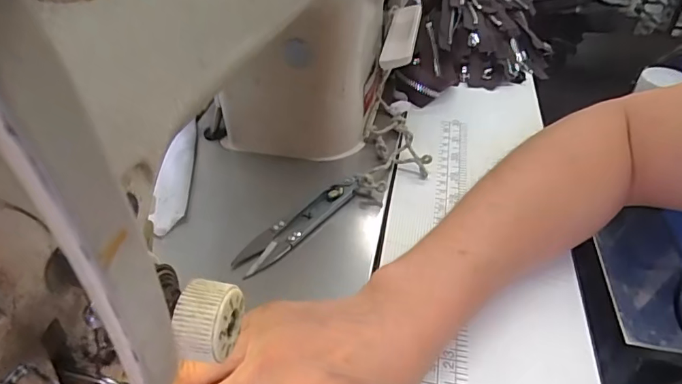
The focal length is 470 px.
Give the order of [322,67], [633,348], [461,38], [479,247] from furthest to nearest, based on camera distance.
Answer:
[633,348] → [461,38] → [322,67] → [479,247]

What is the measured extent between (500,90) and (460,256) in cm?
27.1

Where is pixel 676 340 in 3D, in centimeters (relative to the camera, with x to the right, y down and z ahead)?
(38.2, 16.9, 53.1)

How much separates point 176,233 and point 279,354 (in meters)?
0.158

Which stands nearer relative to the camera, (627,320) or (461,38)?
(461,38)

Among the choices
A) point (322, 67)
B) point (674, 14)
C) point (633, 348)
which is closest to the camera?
point (322, 67)

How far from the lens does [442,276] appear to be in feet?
0.755

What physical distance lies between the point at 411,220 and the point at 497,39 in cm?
25.4

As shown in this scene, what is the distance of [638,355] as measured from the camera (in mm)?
526

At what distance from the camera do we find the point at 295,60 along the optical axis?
31.0cm

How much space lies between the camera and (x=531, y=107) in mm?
442

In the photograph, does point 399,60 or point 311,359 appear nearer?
point 311,359

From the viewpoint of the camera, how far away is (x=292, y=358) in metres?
0.180

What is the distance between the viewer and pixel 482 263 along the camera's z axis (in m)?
0.233

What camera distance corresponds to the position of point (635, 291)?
0.601 m

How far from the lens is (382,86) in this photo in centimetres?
41.7

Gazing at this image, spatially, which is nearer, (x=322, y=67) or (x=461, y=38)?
(x=322, y=67)

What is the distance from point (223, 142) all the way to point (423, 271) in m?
0.222

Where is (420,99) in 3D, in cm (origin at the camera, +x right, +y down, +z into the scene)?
(7.3, -8.5, 42.7)

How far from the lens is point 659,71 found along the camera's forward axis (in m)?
0.619

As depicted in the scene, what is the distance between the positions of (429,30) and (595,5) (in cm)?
227.4

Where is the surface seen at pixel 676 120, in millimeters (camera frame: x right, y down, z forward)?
(190, -41, 265)

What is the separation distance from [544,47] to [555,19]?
0.845 feet
